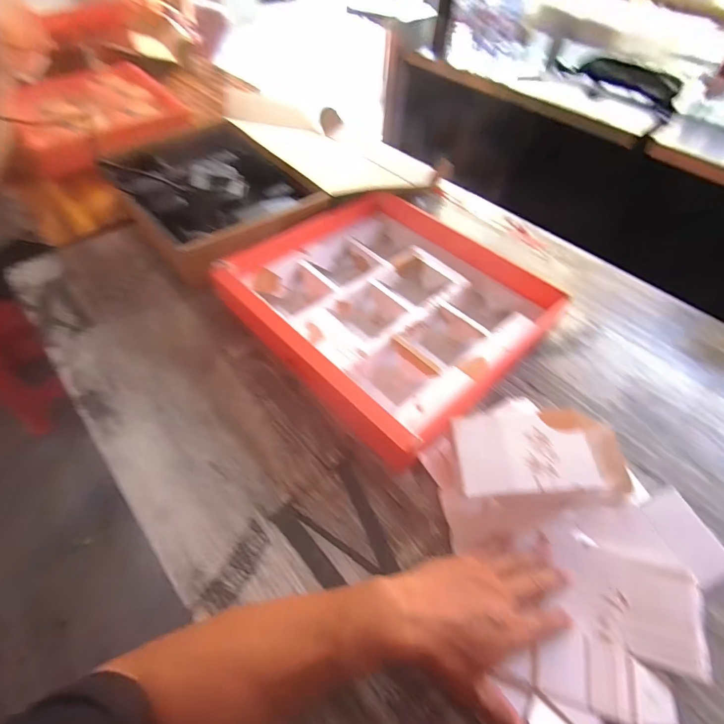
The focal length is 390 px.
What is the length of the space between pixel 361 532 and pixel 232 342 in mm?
306

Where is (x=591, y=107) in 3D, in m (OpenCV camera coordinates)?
(0.557, -0.617, 0.955)

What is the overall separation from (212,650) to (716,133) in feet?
4.794

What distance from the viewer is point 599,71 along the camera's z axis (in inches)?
41.39

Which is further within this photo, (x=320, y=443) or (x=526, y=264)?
(x=526, y=264)

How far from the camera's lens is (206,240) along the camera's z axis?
0.571 meters

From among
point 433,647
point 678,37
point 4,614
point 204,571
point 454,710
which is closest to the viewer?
point 433,647

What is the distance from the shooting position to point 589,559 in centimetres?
38.5

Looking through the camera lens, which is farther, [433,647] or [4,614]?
[4,614]

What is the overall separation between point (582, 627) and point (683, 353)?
0.435m

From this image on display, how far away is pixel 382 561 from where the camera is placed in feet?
1.279

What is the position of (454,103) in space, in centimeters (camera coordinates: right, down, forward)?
(29.0, -80.8, 122.8)

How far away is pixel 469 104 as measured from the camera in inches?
47.70

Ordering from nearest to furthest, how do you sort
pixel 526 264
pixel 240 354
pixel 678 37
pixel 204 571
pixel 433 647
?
pixel 433 647, pixel 204 571, pixel 240 354, pixel 526 264, pixel 678 37

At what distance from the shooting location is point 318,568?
15.28 inches

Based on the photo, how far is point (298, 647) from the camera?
28.8 centimetres

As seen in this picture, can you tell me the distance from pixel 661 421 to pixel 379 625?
1.456 ft

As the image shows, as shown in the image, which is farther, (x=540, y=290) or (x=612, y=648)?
(x=540, y=290)

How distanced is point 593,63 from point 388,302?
40.72 inches

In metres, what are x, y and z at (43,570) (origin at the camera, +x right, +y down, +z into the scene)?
(-0.896, 0.586, 1.106)

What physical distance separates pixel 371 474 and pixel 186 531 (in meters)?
0.201

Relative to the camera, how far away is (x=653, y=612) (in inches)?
14.13

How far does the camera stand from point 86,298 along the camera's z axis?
603 mm
